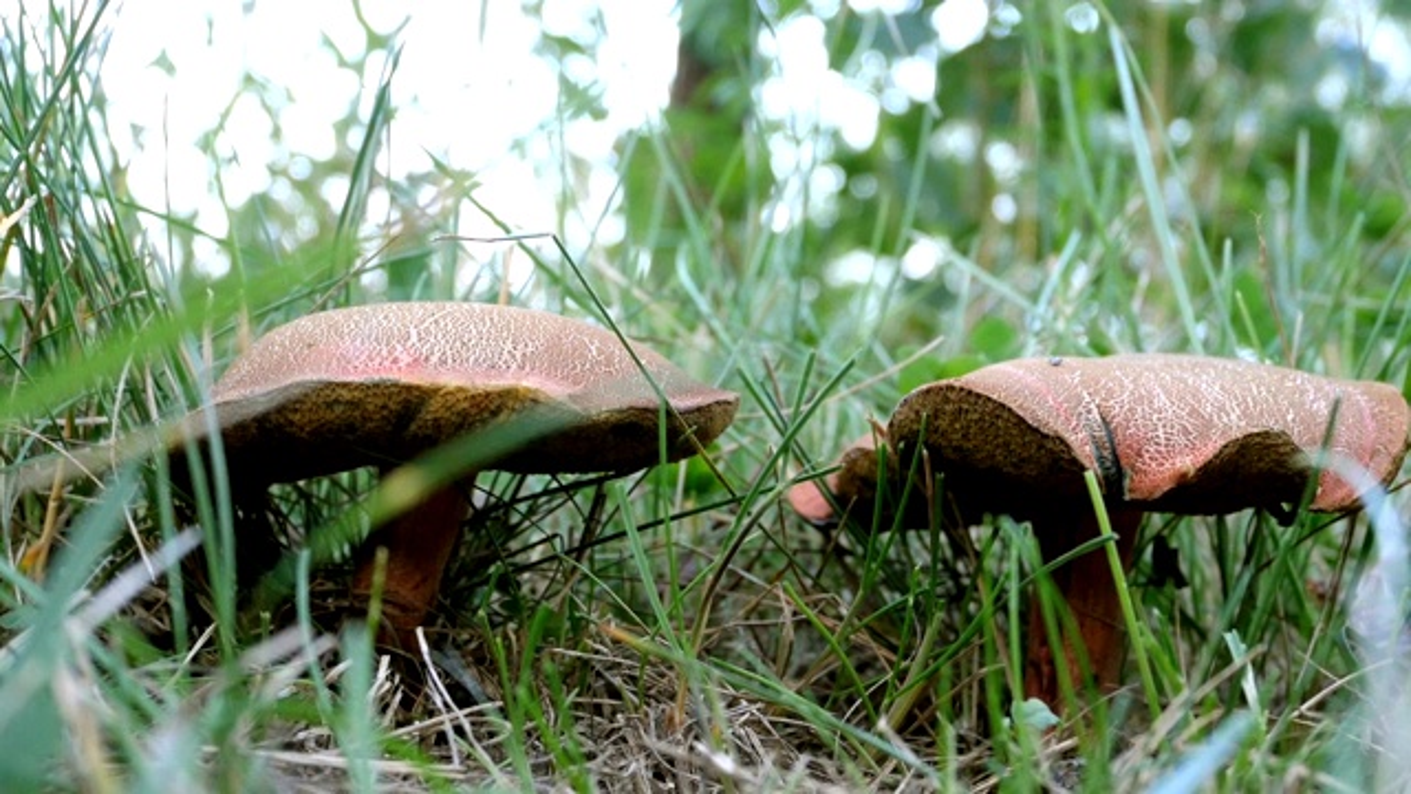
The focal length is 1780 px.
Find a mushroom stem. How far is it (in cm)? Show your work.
Position in the image: (1081, 605)
Endpoints: (1057, 704), (1110, 510)
Size in pixels = sqrt((1110 - 1057)^2 + (704 - 510)^2) = 201 px
Real size ≈ 2.9 cm
Depth = focal length * real size / size in pixels = 1780 * 2.9 / 201 = 25.7 cm
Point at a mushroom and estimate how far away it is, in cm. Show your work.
Position in the image: (448, 400)
Endpoints: (188, 426), (735, 395)
Size in pixels = sqrt((735 - 188)^2 + (426 - 395)^2) = 548 px
Real size ≈ 6.7 cm
Depth = focal length * real size / size in pixels = 1780 * 6.7 / 548 = 21.8 cm
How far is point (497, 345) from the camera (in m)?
0.22
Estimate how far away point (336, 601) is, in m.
0.25
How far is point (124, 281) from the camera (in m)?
0.26
